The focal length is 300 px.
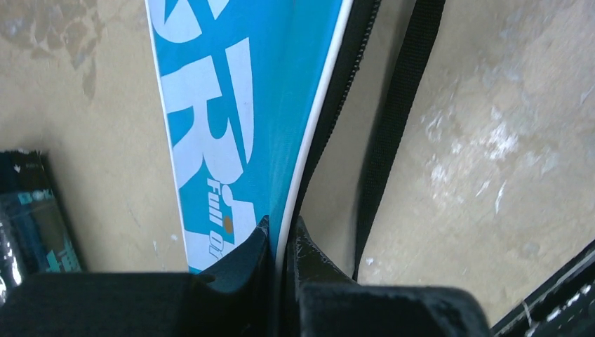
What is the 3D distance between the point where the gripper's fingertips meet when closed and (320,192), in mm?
85

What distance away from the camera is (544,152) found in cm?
19.6

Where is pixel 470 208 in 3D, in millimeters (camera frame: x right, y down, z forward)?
(118, 26, 210)

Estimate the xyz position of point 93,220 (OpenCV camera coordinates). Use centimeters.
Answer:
(-19.2, 4.5, 27.4)

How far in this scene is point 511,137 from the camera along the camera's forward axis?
0.653 feet

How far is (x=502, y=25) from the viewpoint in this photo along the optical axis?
19.1 centimetres

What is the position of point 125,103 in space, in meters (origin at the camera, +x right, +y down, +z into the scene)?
(-0.148, -0.057, 0.252)

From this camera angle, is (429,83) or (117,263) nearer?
(429,83)

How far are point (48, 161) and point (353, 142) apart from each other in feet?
0.913

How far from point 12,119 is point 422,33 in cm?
36.1

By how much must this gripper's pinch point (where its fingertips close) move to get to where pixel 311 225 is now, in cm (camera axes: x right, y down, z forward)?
(1.5, 1.7, 8.6)

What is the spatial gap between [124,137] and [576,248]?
1.150ft

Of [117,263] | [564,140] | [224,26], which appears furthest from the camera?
[117,263]

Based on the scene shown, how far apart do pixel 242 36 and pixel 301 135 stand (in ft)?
0.273

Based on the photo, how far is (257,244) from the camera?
10.3 cm

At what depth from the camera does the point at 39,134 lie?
27.4cm

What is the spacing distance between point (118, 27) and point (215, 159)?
0.149 m

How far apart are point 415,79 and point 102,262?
31.2 centimetres

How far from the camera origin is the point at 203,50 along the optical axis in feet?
0.624

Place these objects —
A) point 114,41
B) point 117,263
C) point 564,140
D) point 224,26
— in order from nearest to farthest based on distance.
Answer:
point 224,26, point 564,140, point 114,41, point 117,263

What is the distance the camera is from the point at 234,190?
0.192 metres

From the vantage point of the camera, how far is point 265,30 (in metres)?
0.145

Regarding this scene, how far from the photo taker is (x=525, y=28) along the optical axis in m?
0.189

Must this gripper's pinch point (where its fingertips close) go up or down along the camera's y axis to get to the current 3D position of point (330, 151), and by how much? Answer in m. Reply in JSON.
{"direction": "up", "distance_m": 0.040}

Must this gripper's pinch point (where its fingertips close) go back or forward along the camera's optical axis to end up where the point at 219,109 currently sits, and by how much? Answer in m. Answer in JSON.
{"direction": "forward", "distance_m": 0.040}

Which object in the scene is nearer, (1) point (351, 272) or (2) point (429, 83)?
(2) point (429, 83)

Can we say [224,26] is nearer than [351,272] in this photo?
Yes
